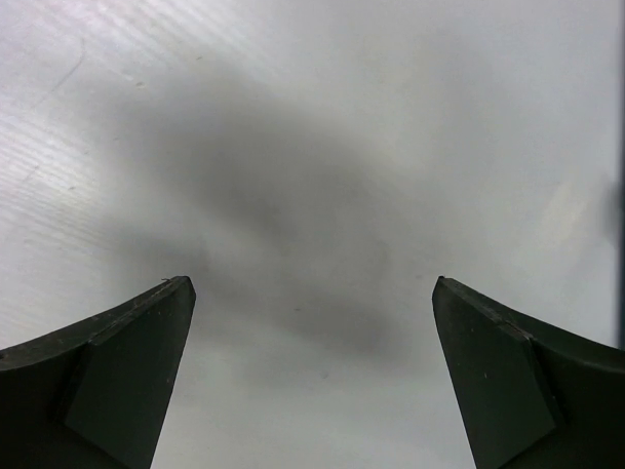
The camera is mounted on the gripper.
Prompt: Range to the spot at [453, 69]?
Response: 16.5 centimeters

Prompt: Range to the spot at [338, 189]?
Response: 16.9 centimeters

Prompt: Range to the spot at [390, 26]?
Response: 15.3 centimeters

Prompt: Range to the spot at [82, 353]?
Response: 8.1 centimeters

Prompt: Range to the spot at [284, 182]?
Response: 16.2 centimeters

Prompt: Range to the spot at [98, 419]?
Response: 8.6 centimeters

